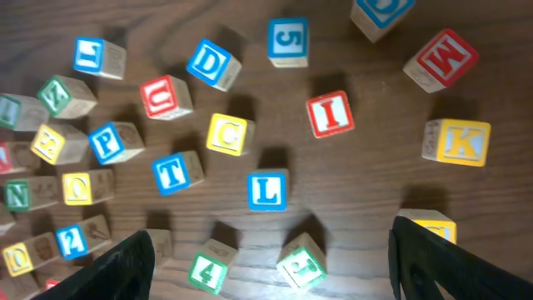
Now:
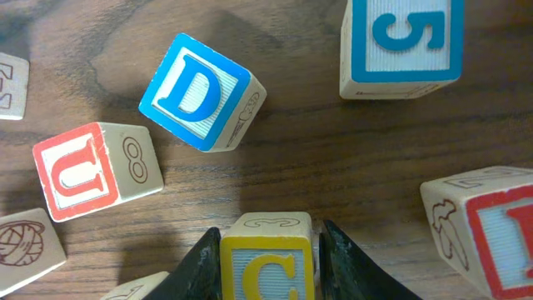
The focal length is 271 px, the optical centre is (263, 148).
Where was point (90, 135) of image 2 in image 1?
[165, 80]
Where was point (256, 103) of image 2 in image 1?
[236, 69]
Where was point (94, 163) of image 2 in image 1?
[167, 92]
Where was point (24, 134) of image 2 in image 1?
[124, 87]
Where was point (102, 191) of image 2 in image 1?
[170, 104]
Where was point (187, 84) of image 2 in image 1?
[206, 58]
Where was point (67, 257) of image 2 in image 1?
[145, 146]
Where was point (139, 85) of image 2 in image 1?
[182, 61]
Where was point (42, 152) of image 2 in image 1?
[144, 88]
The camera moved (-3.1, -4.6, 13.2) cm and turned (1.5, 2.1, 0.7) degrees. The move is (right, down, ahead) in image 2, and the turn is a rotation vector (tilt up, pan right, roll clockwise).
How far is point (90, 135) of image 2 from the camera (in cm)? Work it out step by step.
In image 1: (165, 80)
Lens distortion: small
Without the rotation = (165, 80) rotated by (-1.5, -2.1, -0.7) degrees = (153, 88)
Shift in x = 153 - 90 = 63 px
Pixels from centre = 153 - 263 = -110 px
Depth = (focal length * move right - pixels from centre * move ahead) / shift = (271 * (-3.1) - (-110) * 13.2) / 63 = (-840.1 - (-1452)) / 63 = 611.9 / 63 = 9.7 cm
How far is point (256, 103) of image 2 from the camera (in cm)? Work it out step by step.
In image 1: (236, 69)
Lens distortion: small
Without the rotation = (236, 69) rotated by (-1.5, -2.1, -0.7) degrees = (225, 77)
Shift in x = 225 - 256 = -31 px
Pixels from centre = 225 - 263 = -38 px
Depth = (focal length * move right - pixels from centre * move ahead) / shift = (271 * (-3.1) - (-38) * 13.2) / (-31) = (-840.1 - (-501.6)) / (-31) = -338.5 / (-31) = 10.9 cm
